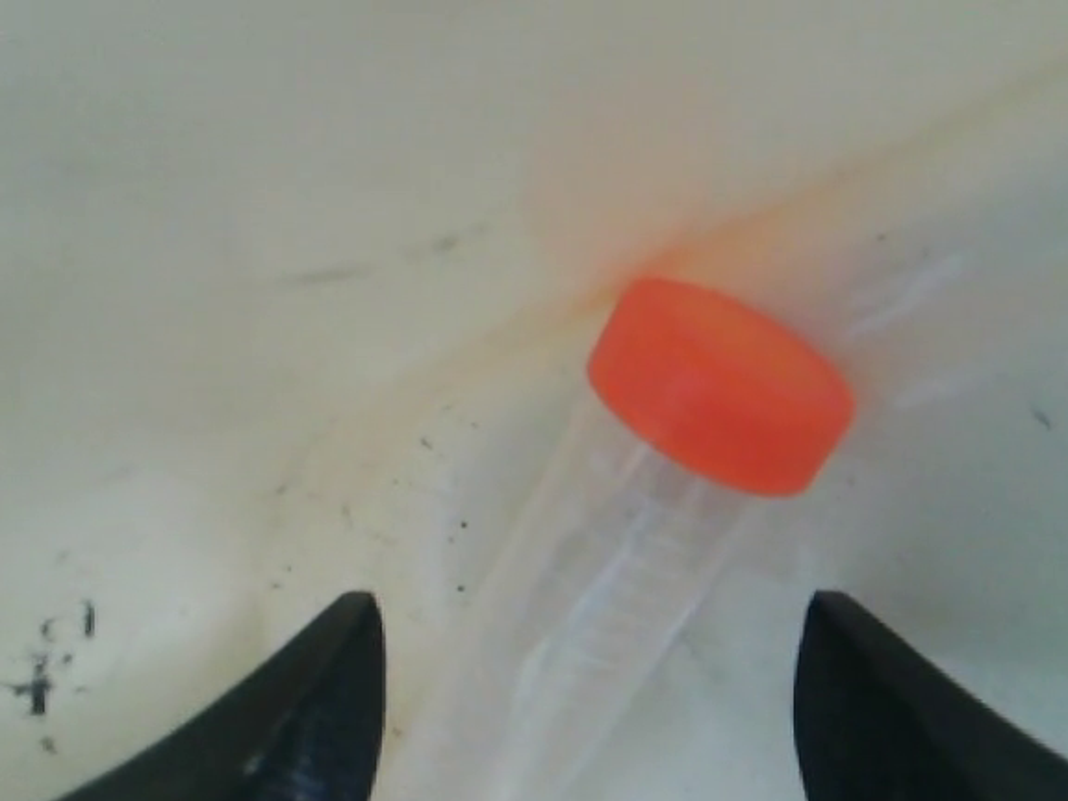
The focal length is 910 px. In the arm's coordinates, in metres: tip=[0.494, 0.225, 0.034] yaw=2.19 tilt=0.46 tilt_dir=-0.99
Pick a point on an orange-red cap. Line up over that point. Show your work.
Orange-red cap: pixel (724, 384)
Spot straight below the gripper: (670, 549)
Offset right in the picture ≈ 0.013 m
Offset up in the picture ≈ 0.036 m
Picture right, in the arm's axes = (cos(yaw), sin(yaw)) = (cos(2.19), sin(2.19)) = (-0.580, 0.814)
Picture up, in the arm's axes = (-sin(yaw), cos(yaw)) = (-0.814, -0.580)
Move = offset right × picture right + offset up × picture up = 0.013 × (-0.580, 0.814) + 0.036 × (-0.814, -0.580) = (-0.037, -0.010) m
New position = tip + move = (0.494, 0.225) + (-0.037, -0.010) = (0.457, 0.215) m
Distance to move = √((-0.037)² + (-0.010)²) = 0.038 m
Lined up before moving (within 0.02 m)? 0.038 ≥ 0.02, so no
